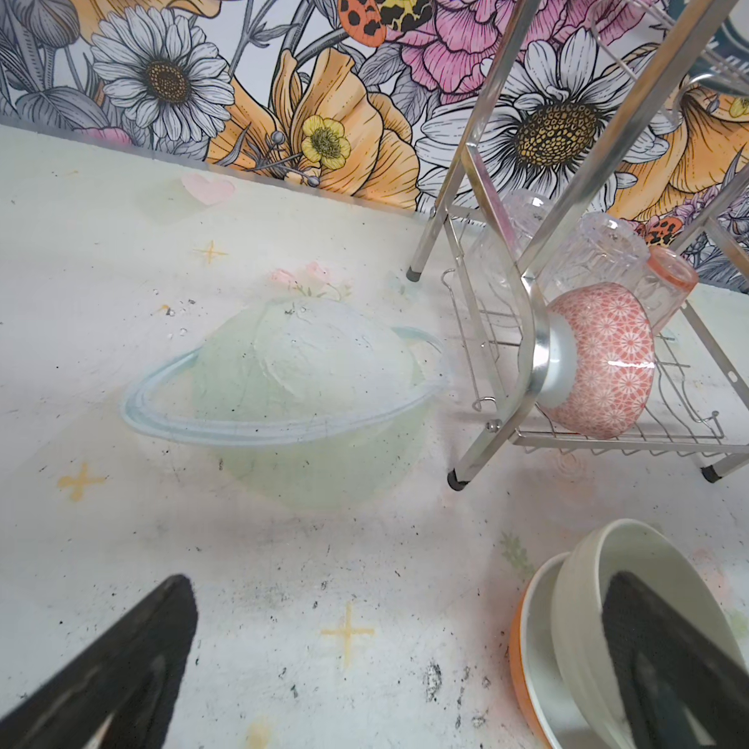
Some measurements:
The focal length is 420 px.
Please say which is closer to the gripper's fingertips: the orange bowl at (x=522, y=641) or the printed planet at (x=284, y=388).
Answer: orange bowl
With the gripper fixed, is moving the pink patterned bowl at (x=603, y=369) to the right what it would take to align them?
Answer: No
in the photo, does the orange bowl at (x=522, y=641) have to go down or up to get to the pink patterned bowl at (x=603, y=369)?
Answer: up
